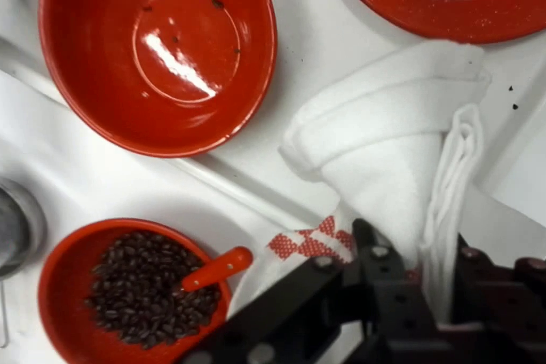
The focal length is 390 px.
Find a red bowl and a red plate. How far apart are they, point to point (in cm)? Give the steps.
Red bowl: pixel (162, 63), depth ≈ 31.8 cm
Red plate: pixel (477, 22), depth ≈ 29.1 cm
Difference in the image plane ≈ 24.7 cm
Depth difference = 31.8 − 29.1 = 2.7 cm
Total distance = √(difference in the image plane² + depth difference²) = √(24.7² + 2.7²) = 24.8 cm
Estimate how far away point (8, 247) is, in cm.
32.9
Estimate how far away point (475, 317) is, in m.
0.105
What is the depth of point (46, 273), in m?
0.334
